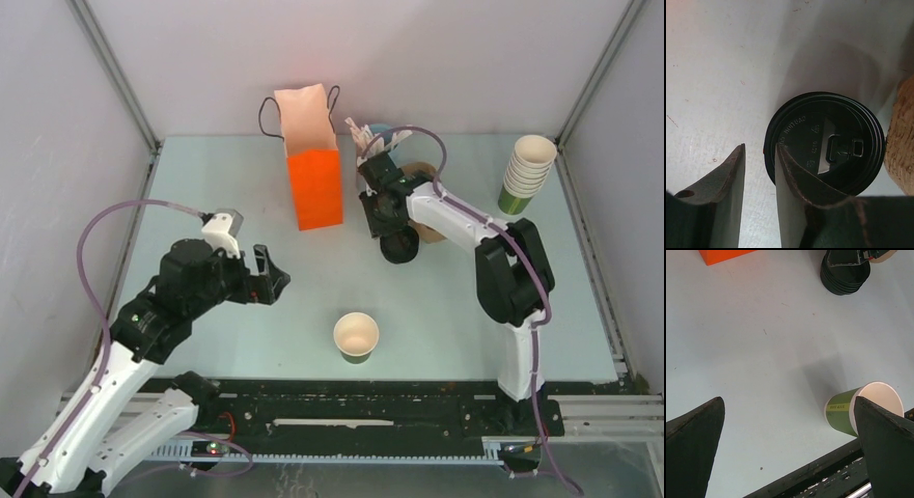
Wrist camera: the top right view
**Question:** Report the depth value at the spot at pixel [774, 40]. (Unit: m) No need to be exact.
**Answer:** 0.18

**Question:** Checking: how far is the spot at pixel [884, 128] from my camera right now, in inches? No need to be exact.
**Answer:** 9

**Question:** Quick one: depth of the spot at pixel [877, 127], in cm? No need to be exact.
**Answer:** 18

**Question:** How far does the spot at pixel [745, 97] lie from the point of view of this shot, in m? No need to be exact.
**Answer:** 0.20

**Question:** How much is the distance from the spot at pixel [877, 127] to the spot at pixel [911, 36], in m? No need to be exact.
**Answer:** 0.08

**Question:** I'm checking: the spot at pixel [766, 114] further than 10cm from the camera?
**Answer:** Yes.

